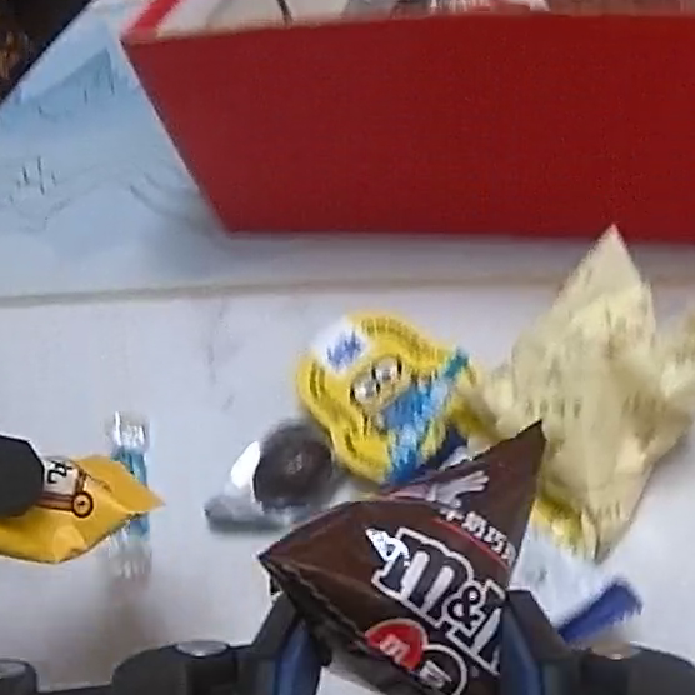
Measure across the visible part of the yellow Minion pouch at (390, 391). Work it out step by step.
Actual span ≈ 5.4 cm
Endpoints: (324, 437), (456, 347)
Apparent span = sqrt((456 - 324)^2 + (437 - 347)^2) = 160 px
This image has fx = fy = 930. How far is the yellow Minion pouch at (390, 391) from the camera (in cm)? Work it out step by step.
Depth = focal length * actual span / apparent span = 930 * 5.4 / 160 = 31.4 cm
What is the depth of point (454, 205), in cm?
34.8
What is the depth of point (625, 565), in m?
0.262
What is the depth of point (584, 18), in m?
0.254
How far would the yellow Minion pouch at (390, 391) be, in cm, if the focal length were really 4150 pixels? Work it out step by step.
Depth = focal length * actual span / apparent span = 4150 * 5.4 / 160 = 140.1 cm
